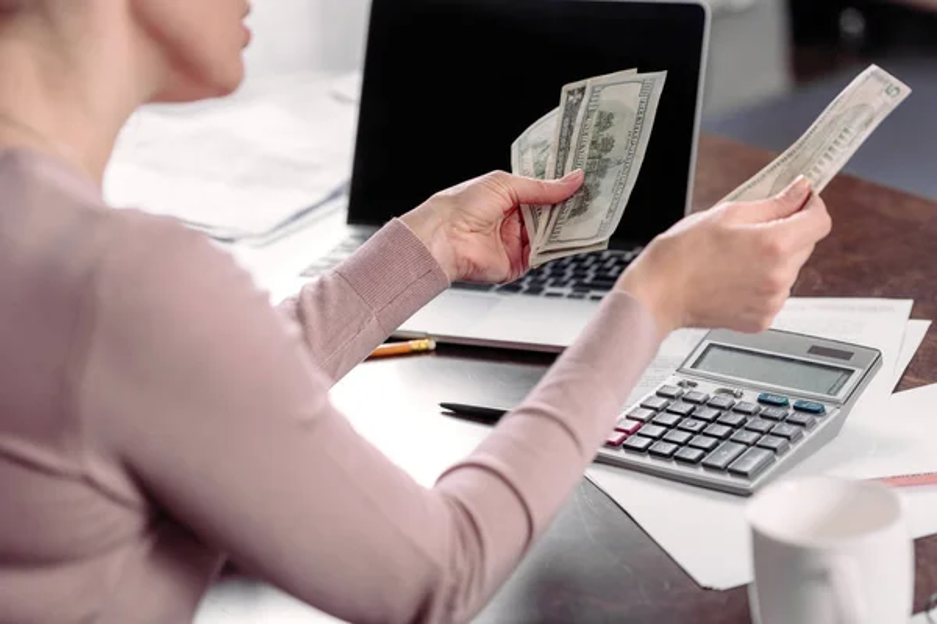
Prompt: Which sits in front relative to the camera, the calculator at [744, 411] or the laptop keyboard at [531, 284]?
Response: It's the calculator.

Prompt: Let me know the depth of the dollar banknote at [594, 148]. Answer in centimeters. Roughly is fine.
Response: Roughly 146 cm.

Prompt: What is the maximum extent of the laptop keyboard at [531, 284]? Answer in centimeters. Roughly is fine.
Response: Looks like 25 cm.

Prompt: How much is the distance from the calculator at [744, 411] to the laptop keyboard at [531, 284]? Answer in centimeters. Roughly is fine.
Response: Best guess: 33 cm.

